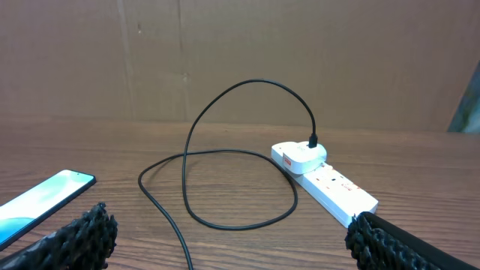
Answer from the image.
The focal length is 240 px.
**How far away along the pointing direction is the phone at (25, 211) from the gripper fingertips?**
Ignoring sideways offset, the phone at (25, 211) is ahead of the fingertips along the gripper's axis by 187 millimeters.

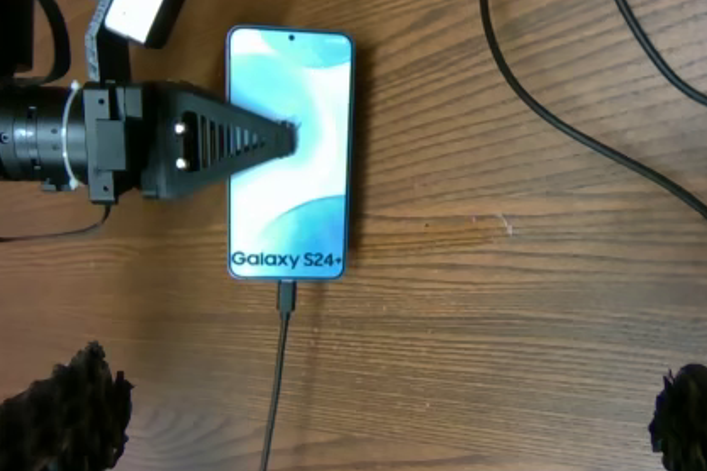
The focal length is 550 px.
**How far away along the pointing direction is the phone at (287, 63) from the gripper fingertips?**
Ignoring sideways offset, the phone at (287, 63) is ahead of the fingertips along the gripper's axis by 266 millimeters.

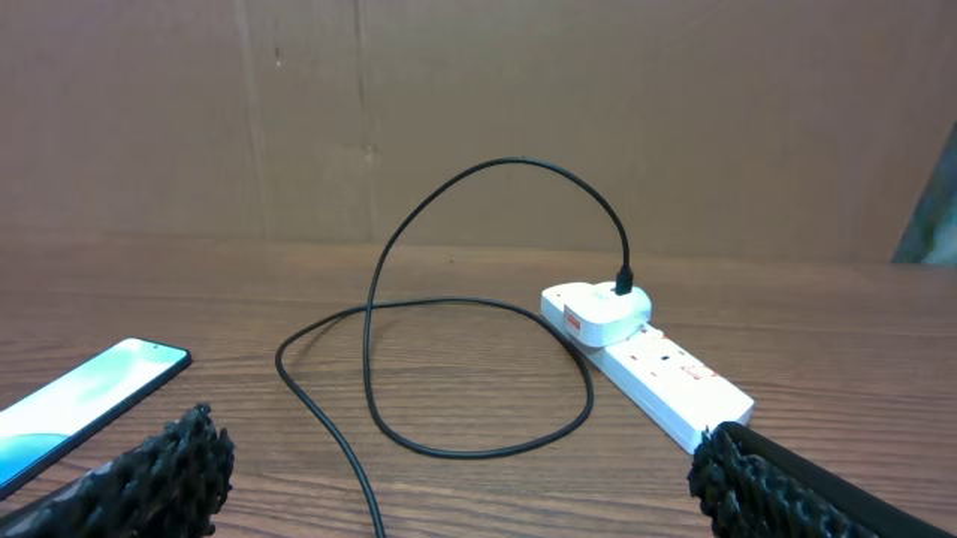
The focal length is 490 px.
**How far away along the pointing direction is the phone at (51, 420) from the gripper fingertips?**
Ignoring sideways offset, the phone at (51, 420) is ahead of the fingertips along the gripper's axis by 187 millimeters.

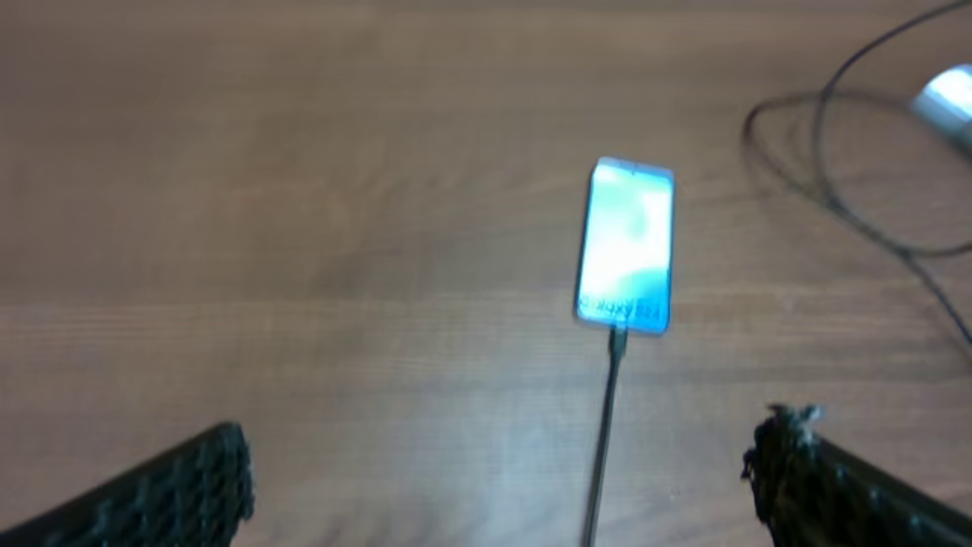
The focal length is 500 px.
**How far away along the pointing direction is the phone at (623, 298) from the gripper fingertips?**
Ignoring sideways offset, the phone at (623, 298) is ahead of the fingertips along the gripper's axis by 280 millimeters.

